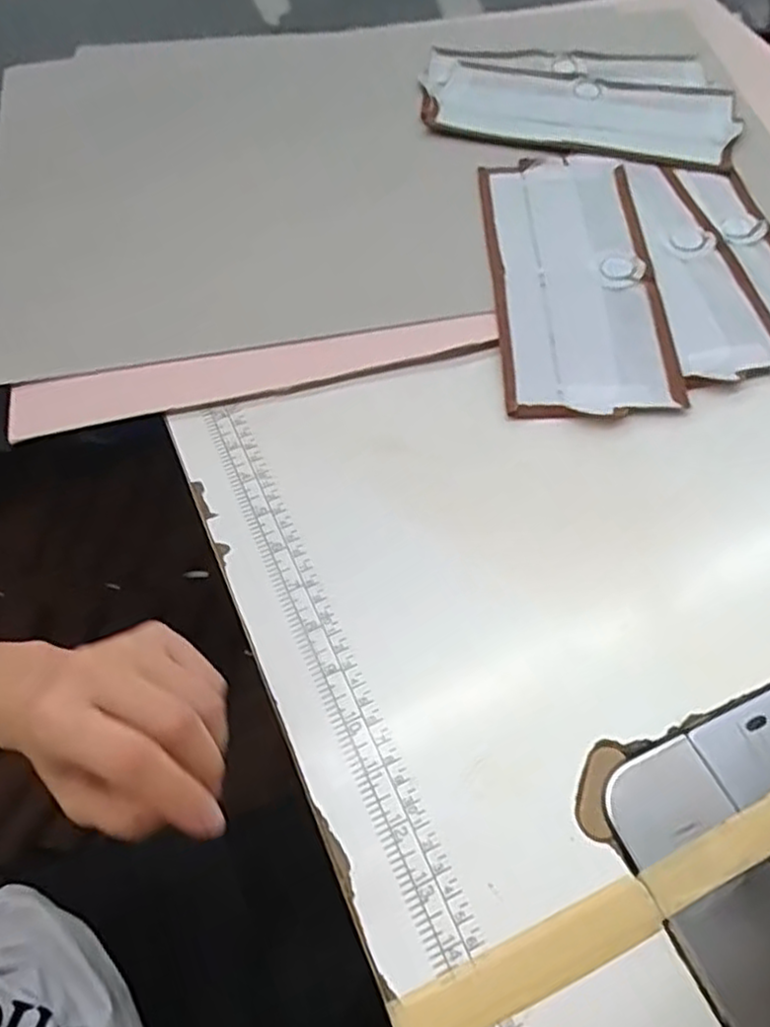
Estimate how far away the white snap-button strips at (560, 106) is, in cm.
57.6
